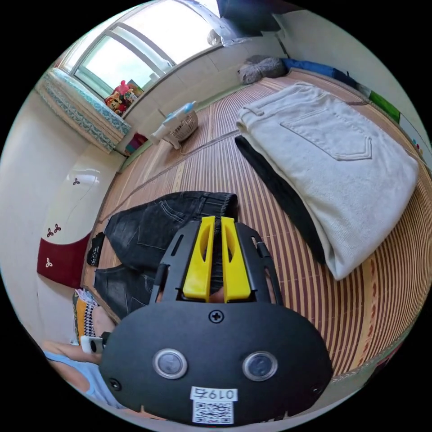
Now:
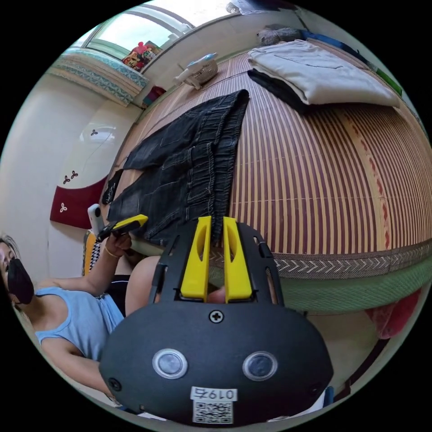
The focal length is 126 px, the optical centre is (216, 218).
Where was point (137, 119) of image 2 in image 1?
[120, 168]
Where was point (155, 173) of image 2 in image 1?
[139, 278]
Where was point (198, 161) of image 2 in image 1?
hidden
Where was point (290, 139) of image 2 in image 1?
[295, 301]
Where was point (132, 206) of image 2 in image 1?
[120, 296]
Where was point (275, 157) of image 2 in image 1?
hidden
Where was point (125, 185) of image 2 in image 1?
[108, 260]
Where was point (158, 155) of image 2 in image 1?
[138, 258]
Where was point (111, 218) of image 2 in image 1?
[98, 288]
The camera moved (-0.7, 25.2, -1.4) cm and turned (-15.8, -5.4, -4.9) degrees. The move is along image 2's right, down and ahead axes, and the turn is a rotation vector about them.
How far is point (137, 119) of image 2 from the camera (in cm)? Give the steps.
Same point in image 1: (120, 168)
Lens distortion: too large to triangulate
Estimated depth ≈ 131.9 cm
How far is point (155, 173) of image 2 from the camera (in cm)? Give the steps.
Same point in image 1: (139, 278)
Lens distortion: too large to triangulate
Estimated depth ≈ 44.2 cm
